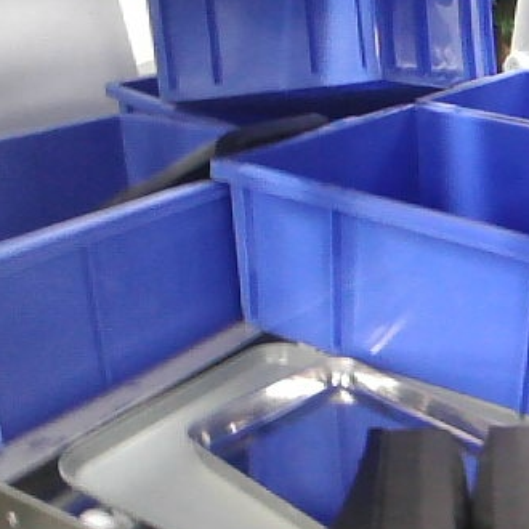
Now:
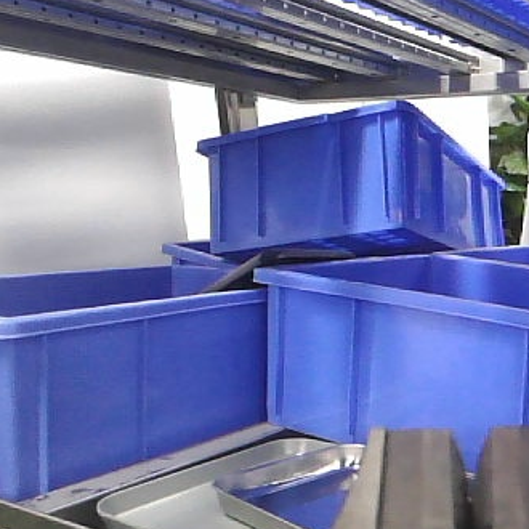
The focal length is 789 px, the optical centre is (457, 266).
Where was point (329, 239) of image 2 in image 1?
[296, 90]
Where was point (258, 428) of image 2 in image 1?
[234, 333]
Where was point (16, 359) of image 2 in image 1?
out of view
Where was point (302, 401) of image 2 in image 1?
[280, 305]
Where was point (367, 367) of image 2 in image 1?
[351, 280]
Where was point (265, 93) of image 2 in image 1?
out of view
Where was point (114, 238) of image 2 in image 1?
[47, 76]
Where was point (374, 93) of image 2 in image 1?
out of view
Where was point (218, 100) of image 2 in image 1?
out of view
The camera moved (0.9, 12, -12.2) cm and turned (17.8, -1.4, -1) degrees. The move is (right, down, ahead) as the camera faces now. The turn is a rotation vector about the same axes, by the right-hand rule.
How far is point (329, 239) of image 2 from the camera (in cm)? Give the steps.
In image 1: (296, 90)
Lens distortion: small
Without the rotation = (296, 90) rotated by (-17.8, 1.4, 1) degrees = (320, 336)
Disparity in y = 336 - 239 = 97 px
Pixels from centre = 336 - 266 = 70 px
Depth = (focal length * move down - pixels from centre * move ahead) / disparity = (789 * 12 - 70 * (-12.2)) / 97 = (9468 - (-854)) / 97 = 10322 / 97 = 106.4 cm
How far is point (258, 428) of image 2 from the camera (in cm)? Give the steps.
In image 1: (234, 333)
Lens distortion: small
Without the rotation = (234, 333) rotated by (-17.8, 1.4, 1) degrees = (235, 590)
Disparity in y = 590 - 428 = 162 px
Pixels from centre = 590 - 266 = 324 px
Depth = (focal length * move down - pixels from centre * move ahead) / disparity = (789 * 12 - 324 * (-12.2)) / 162 = (9468 - (-3952.8)) / 162 = 13420.8 / 162 = 82.8 cm
